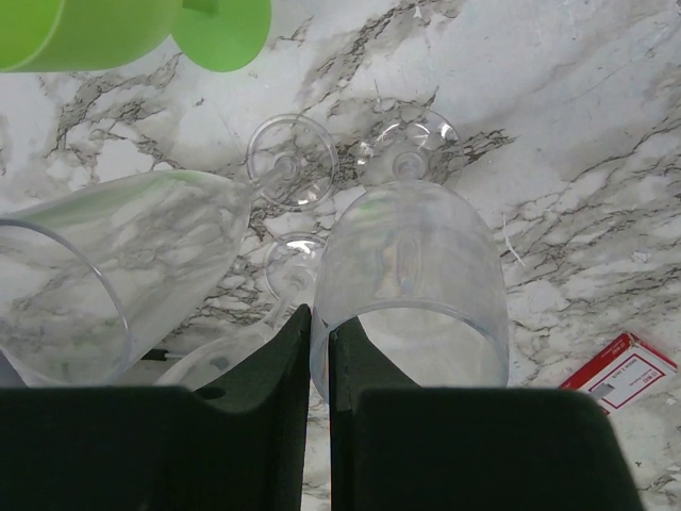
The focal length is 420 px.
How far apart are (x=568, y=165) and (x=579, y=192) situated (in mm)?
19

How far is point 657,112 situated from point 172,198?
0.266m

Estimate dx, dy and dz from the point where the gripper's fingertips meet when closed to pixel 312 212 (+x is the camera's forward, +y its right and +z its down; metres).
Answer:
(0.160, -0.016, -0.054)

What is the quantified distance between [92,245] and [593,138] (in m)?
0.269

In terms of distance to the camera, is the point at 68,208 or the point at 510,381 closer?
the point at 68,208

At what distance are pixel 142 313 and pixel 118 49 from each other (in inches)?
4.45

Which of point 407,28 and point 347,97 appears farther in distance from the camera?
point 347,97

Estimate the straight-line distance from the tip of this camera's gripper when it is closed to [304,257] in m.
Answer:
0.179

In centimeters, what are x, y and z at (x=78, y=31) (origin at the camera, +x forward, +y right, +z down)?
(13.5, -8.7, -7.5)

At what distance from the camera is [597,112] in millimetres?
245

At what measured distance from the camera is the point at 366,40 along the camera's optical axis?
25.7 cm

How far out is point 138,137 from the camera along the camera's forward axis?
0.316 meters

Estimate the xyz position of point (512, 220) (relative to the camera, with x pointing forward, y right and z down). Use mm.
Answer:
(281, 113, -27)

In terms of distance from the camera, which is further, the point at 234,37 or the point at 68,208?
the point at 234,37

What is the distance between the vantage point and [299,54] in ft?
0.880

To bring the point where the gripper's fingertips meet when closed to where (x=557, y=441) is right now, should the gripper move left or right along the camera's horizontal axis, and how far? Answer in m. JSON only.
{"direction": "right", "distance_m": 0.023}

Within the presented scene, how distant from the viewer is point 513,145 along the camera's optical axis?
0.262 m

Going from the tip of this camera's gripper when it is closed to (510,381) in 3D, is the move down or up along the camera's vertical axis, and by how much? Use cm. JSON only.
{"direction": "down", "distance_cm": 7.7}

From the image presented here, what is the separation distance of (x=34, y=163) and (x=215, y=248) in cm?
29.3

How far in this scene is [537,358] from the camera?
31.7cm

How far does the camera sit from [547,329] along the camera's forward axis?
1.004 feet

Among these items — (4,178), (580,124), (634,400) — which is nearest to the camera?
(580,124)

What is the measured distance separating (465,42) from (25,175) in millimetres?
366

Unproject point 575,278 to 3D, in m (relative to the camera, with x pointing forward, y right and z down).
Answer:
(0.287, 0.160, 0.012)

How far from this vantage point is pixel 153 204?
135 millimetres

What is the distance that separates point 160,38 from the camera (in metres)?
0.184

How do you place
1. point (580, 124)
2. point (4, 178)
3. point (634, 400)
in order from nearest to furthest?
point (580, 124) < point (634, 400) < point (4, 178)
